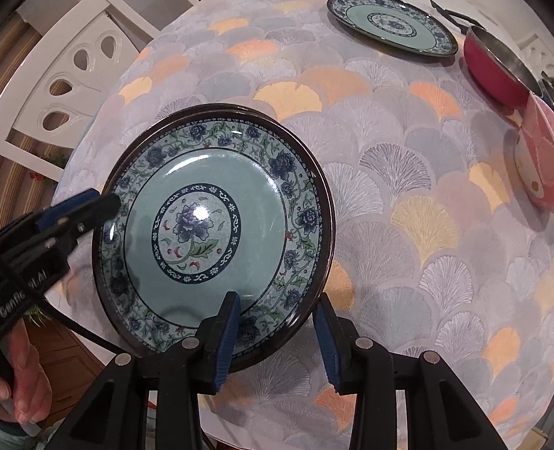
### Please compute the straight-line distance between the surface at 318,88 and the top plate near 211,233. No need to be exact. Answer in a sentence.
That's roughly 146 millimetres.

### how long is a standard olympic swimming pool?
An Olympic swimming pool is 50 metres long.

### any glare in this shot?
Yes, there are bright reflections on the shiny surface of the large plate.

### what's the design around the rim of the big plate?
blue flowers with green leaves

### What's the range from the camera to the table near 401,207? No need to be exact. Tell me briefly.
Around 141 millimetres.

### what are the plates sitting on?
a patterned tablecloth

### Can you tell how far the top plate near 211,233 is from the camera? No need to be exact. Answer in a sentence.
It's roughly 140 millimetres from the lens.

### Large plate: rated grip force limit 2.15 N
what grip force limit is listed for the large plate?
2.15 N

